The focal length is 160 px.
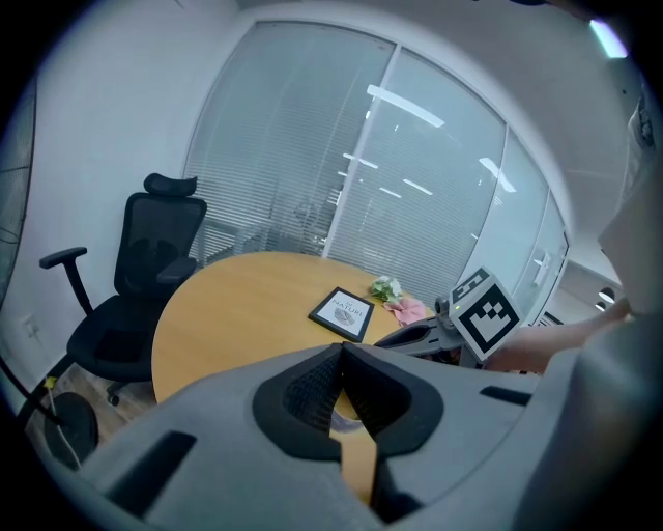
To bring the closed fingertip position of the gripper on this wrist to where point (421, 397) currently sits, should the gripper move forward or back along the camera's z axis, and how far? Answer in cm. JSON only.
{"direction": "back", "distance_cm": 6.6}

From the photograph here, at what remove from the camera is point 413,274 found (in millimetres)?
1027

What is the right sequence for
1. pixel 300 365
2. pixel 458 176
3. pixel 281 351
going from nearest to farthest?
pixel 300 365
pixel 281 351
pixel 458 176

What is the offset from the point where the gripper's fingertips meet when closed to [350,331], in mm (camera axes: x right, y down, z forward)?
(32, 114, 276)

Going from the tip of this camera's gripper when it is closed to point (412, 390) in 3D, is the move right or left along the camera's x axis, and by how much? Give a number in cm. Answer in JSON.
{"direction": "right", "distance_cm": 2.3}

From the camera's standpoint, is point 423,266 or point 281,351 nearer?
point 281,351

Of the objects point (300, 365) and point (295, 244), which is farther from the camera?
point (295, 244)

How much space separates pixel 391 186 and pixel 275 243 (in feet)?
2.580

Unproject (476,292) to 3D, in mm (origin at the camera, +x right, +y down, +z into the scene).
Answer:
(138, 26, 122)

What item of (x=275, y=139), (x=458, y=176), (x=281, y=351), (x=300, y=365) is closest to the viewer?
(x=300, y=365)

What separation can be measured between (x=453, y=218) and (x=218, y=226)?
62.59 inches

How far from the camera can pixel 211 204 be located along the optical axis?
82.3 centimetres

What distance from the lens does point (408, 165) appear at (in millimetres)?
792

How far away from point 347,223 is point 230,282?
2.256 feet

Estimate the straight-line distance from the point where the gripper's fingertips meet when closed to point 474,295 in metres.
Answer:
0.131

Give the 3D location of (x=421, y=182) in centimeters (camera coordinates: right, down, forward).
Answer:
(53.0, -52.3, 82.6)

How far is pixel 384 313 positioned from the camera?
1.777ft

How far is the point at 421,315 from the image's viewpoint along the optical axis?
0.574 m

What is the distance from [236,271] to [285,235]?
0.495 m

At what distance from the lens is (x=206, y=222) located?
2.820 ft

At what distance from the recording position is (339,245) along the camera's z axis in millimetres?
939

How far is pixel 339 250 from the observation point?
3.115ft

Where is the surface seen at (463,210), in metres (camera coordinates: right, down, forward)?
(0.907, -0.401, 0.887)

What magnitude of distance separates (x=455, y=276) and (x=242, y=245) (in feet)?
5.167

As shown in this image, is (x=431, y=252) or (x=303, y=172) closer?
(x=303, y=172)

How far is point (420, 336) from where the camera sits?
8.20 inches

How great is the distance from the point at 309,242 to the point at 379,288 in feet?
1.708
